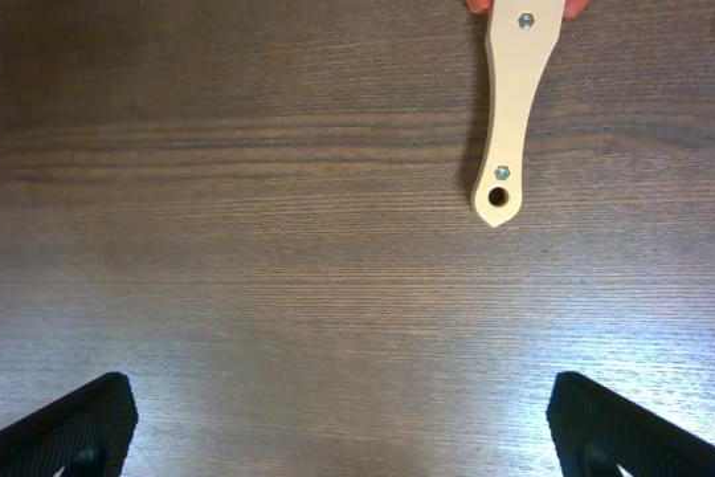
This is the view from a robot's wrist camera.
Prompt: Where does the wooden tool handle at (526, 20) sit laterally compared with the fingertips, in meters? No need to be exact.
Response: Right 0.10 meters

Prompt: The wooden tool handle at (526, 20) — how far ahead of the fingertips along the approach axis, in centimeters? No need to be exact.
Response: 17 centimeters

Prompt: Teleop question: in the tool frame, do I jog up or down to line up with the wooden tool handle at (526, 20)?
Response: Up

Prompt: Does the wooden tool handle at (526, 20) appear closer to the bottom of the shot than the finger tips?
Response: No

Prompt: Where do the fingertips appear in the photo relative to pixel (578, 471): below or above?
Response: Above

